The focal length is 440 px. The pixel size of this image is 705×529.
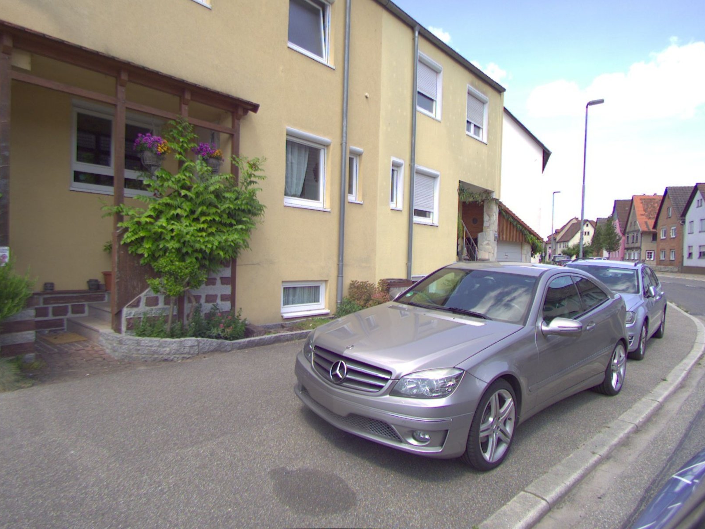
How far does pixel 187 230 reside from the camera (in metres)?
5.78

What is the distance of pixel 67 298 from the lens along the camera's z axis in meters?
6.26

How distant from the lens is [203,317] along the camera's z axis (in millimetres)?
5944

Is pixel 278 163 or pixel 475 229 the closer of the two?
pixel 278 163

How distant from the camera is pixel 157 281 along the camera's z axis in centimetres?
535

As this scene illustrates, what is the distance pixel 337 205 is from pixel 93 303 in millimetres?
4645

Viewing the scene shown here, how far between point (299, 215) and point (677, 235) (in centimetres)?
6281

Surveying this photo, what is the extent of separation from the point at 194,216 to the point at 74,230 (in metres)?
2.07

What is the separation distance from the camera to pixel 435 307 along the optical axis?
4036 millimetres

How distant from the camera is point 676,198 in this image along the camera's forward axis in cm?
5558

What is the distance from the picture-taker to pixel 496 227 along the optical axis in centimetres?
1499

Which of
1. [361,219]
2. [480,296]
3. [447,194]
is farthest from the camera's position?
[447,194]

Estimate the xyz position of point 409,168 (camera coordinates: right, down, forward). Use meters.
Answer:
(1.38, -2.26, 10.69)

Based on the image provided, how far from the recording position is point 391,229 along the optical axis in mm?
10302

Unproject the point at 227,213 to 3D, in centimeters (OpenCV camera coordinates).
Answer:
(-183, -72, 631)

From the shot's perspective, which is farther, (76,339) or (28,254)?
(28,254)

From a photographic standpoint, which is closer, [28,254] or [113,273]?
[113,273]

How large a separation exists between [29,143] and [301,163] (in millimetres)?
4331

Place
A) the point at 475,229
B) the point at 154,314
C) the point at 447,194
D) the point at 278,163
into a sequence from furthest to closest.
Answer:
1. the point at 475,229
2. the point at 447,194
3. the point at 278,163
4. the point at 154,314

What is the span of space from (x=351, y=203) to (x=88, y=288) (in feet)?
16.6

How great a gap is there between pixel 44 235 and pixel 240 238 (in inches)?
110

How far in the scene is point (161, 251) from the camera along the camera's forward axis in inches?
227

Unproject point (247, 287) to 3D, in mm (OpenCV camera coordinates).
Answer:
(-1751, 372, 7214)
